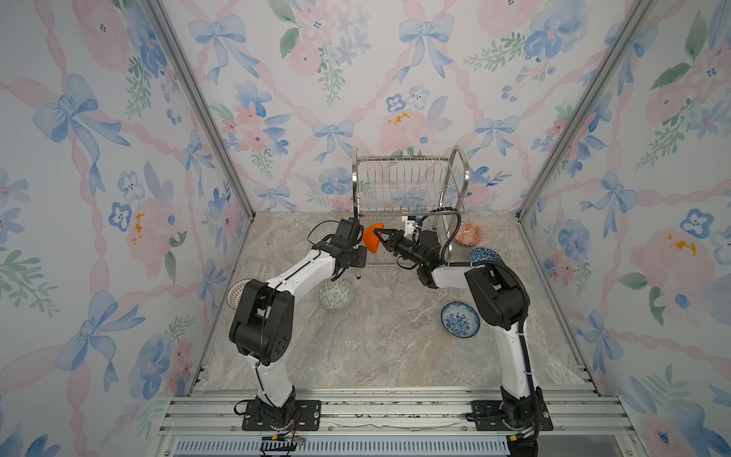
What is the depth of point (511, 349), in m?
0.613
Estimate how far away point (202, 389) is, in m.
0.810
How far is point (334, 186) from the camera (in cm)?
115.8
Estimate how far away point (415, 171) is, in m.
1.138
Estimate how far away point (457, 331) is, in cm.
89.3
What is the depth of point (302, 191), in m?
1.181
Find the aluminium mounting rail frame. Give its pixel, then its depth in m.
(351, 427), 0.743 m
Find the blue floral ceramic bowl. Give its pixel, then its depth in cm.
(459, 319), 91.5 cm
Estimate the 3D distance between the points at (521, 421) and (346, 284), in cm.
59.7
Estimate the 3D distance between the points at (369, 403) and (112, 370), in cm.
59.8
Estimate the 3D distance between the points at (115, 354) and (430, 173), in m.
1.071
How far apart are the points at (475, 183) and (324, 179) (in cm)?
60.5
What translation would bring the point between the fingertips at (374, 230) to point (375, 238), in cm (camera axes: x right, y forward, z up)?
0.1, -1.2, -2.9
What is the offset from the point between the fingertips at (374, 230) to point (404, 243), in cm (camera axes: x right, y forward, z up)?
9.3, -6.2, -4.4
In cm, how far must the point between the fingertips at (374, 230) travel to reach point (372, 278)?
18.9
